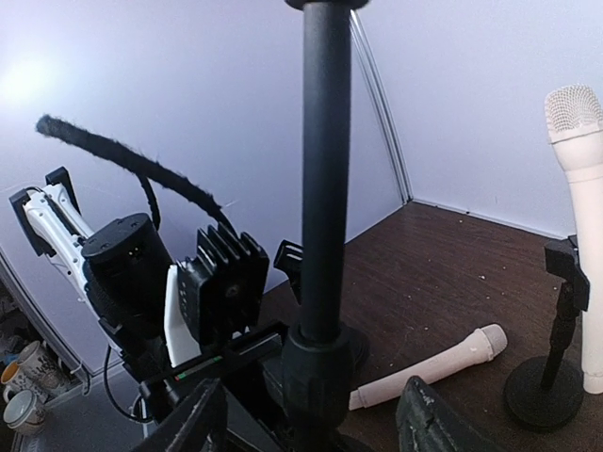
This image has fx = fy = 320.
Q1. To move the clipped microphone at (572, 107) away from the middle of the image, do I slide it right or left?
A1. Right

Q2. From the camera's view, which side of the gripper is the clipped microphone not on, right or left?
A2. Left

